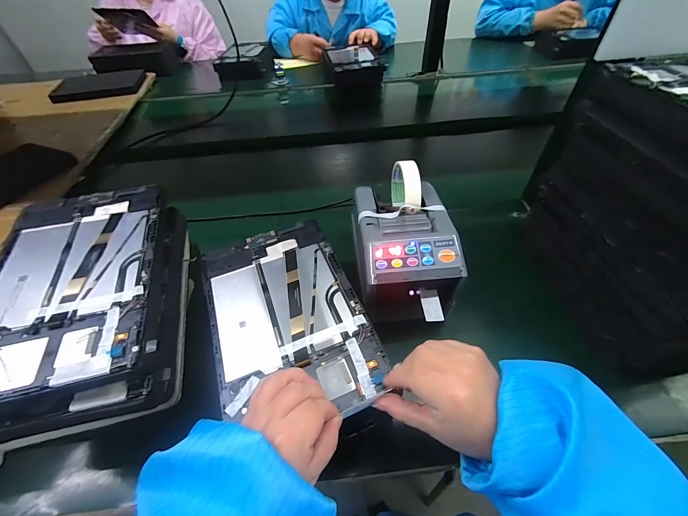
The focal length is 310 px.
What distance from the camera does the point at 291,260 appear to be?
374mm

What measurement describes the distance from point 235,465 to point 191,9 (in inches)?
64.82

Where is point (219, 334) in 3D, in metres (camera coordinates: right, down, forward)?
(-0.126, 0.077, 0.317)

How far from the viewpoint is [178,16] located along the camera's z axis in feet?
4.01

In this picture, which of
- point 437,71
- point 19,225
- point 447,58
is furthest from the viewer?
point 447,58

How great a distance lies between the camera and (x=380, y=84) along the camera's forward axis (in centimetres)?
99.4

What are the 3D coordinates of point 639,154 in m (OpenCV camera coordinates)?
(0.296, -0.104, 0.313)

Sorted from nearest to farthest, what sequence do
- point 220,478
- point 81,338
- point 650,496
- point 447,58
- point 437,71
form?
point 220,478, point 650,496, point 81,338, point 437,71, point 447,58

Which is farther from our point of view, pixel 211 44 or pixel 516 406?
pixel 211 44

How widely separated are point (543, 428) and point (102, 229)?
45.3 cm

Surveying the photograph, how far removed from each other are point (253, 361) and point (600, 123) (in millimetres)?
449

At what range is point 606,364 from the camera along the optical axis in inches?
15.40

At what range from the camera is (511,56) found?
1301 millimetres

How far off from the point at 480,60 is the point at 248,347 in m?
1.61

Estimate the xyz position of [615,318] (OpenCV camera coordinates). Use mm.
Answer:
(316, 71, 363)

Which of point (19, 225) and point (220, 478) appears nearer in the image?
point (220, 478)

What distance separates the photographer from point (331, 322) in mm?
315

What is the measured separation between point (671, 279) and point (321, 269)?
0.35 m

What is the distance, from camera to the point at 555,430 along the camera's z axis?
0.22 meters

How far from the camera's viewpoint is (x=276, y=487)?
17.8cm

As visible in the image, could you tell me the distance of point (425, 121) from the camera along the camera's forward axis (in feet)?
3.84

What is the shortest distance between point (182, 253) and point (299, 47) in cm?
106.9
